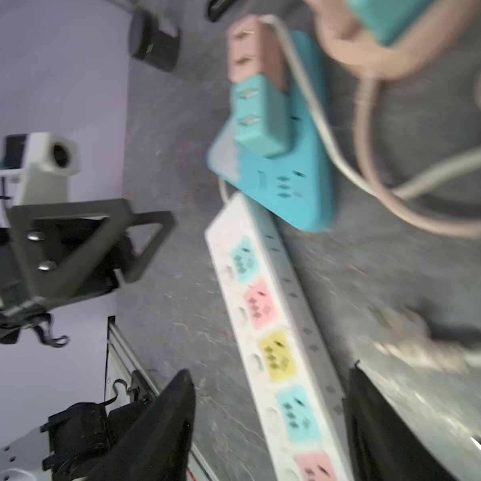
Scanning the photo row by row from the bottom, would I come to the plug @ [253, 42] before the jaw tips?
no
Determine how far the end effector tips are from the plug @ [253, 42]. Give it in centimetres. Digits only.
19.5
